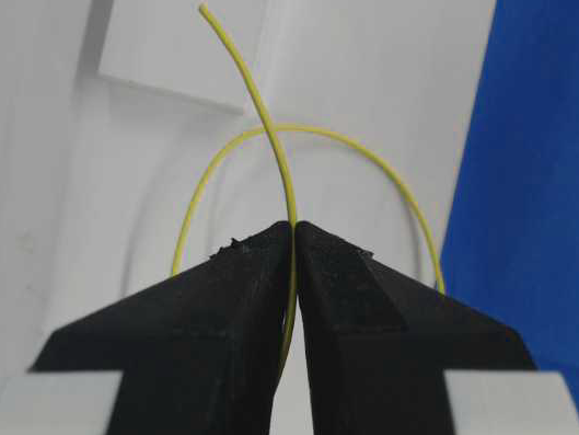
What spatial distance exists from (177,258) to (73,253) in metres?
0.043

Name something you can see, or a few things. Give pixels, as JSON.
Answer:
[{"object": "yellow solder", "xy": [258, 99]}]

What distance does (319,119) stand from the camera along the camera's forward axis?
280 mm

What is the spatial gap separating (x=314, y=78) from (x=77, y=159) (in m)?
0.099

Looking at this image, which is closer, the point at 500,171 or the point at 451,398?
the point at 451,398

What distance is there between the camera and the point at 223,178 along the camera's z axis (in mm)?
276

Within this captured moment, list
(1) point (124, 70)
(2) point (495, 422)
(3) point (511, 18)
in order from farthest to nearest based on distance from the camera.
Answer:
(3) point (511, 18) → (1) point (124, 70) → (2) point (495, 422)

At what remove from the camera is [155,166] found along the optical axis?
0.273 meters

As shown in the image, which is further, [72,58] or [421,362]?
[72,58]

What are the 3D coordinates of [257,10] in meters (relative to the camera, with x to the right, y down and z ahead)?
(-0.012, -0.077, 0.260)

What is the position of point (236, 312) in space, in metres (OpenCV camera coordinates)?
(-0.006, 0.012, 0.085)

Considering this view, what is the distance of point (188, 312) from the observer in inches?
3.35

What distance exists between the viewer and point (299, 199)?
0.279 meters

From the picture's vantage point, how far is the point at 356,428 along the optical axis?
66 millimetres

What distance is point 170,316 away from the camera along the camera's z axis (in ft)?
0.276

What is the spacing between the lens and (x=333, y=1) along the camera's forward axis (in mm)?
281

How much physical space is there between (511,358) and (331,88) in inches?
8.57

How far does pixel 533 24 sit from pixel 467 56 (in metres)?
0.034
